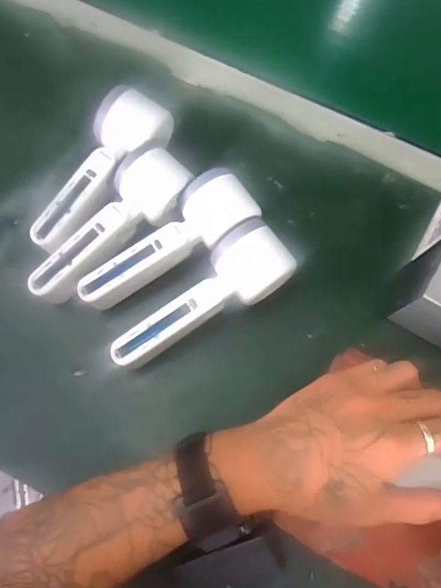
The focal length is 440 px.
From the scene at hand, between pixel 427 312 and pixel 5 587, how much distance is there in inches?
13.76

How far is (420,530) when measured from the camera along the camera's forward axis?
310mm

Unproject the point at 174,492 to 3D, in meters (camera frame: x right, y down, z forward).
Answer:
(-0.030, 0.129, 0.288)

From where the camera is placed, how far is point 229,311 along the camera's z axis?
384 mm

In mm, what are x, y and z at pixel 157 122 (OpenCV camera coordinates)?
(-55, -151, 387)

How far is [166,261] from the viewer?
1.234 feet

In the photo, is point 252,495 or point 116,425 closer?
point 252,495

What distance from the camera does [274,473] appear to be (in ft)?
0.933

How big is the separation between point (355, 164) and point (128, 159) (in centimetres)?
21.0

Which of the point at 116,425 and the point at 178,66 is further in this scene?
the point at 178,66

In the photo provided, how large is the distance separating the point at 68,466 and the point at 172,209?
22.5cm

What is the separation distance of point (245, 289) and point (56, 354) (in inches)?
6.75

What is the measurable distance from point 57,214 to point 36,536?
0.239 meters

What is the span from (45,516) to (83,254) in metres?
0.195

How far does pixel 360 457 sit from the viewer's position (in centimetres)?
26.7

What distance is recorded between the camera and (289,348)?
38.5cm

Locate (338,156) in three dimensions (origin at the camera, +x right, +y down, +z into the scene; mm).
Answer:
(112, -131, 414)

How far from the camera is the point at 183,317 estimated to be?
0.352 meters

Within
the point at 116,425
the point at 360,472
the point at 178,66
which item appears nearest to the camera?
the point at 360,472

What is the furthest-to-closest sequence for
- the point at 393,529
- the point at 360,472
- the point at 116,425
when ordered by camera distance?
the point at 116,425 > the point at 393,529 > the point at 360,472

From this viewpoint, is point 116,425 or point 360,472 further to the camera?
point 116,425

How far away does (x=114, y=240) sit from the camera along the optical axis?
38.1cm

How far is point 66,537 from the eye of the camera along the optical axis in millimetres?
283
